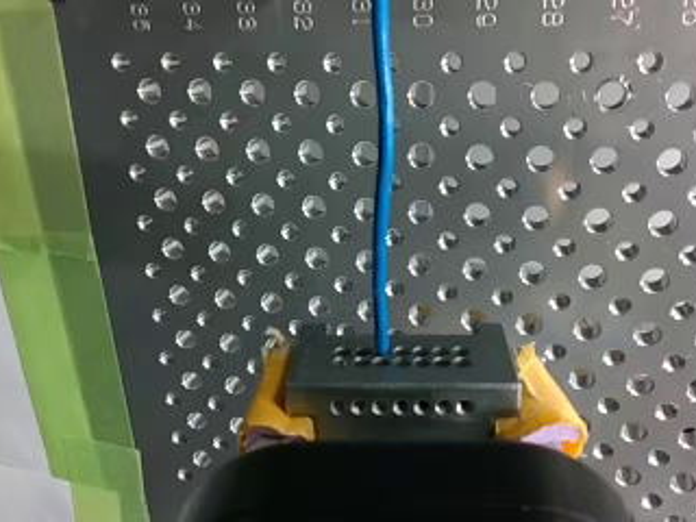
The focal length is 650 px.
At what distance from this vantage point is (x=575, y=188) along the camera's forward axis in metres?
0.216

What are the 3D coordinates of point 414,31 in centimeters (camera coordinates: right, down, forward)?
(2.1, -7.3, 21.1)

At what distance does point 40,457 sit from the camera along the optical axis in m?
0.328

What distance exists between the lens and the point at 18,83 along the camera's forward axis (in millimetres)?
259

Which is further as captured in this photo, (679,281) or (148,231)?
(148,231)

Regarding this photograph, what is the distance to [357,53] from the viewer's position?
219 millimetres

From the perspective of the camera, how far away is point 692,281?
212 millimetres

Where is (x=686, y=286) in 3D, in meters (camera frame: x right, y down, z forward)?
(0.113, 0.008, 0.213)

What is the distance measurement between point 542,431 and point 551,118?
0.125 metres

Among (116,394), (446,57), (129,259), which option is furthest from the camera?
(116,394)

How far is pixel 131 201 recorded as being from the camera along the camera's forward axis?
263 mm

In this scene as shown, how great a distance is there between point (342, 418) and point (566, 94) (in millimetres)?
138

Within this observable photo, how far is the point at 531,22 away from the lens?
20.1 centimetres

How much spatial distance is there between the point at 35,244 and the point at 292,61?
0.139 meters

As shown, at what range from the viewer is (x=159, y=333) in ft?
0.923

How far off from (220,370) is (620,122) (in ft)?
0.599

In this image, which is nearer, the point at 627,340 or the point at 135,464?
the point at 627,340

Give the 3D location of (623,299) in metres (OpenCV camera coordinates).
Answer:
(0.095, 0.013, 0.221)

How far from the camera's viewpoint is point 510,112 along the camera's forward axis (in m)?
0.211

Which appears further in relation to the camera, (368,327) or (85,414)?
(85,414)

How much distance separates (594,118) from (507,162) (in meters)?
0.030

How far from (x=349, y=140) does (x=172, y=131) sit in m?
0.067

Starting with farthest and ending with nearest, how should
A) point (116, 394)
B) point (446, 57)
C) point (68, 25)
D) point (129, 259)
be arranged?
1. point (116, 394)
2. point (129, 259)
3. point (68, 25)
4. point (446, 57)
